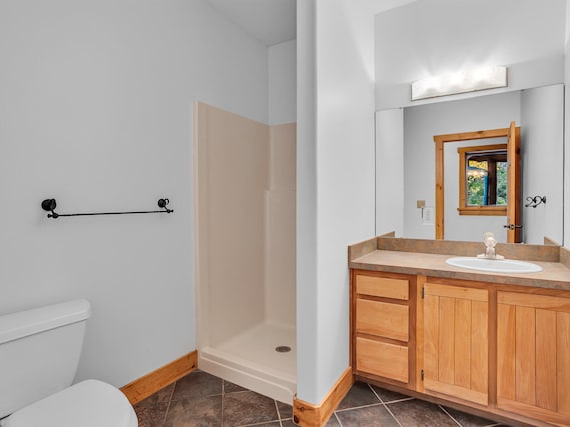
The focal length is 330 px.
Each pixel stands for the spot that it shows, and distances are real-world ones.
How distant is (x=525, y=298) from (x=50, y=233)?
2.33 metres

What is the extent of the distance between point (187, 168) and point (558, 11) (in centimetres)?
251

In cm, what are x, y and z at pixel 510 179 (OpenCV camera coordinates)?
(145, -22, 210)

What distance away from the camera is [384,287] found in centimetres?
200

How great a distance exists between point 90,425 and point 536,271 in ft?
6.87

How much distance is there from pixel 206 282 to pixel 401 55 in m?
2.21

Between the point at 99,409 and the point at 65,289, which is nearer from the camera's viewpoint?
the point at 99,409

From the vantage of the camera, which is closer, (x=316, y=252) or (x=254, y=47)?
(x=316, y=252)

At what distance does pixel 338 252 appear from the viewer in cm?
197

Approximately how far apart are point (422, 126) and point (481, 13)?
79 cm

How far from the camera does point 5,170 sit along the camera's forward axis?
147cm

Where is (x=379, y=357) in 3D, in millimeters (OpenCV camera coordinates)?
(574, 877, 2016)

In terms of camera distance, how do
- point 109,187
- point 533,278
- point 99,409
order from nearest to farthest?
point 99,409, point 533,278, point 109,187

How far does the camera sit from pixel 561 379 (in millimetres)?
1543

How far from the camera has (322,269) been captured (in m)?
1.79

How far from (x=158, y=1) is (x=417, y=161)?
200 cm

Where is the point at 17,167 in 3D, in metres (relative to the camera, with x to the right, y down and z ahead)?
(-1.17, -0.20, 1.51)

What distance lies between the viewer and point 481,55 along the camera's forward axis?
218 cm

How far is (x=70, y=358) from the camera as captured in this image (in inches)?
58.7

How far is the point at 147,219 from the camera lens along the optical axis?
208cm

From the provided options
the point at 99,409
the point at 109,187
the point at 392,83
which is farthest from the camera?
the point at 392,83

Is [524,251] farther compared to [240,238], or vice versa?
[240,238]

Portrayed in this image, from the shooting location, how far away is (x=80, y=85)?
68.2 inches
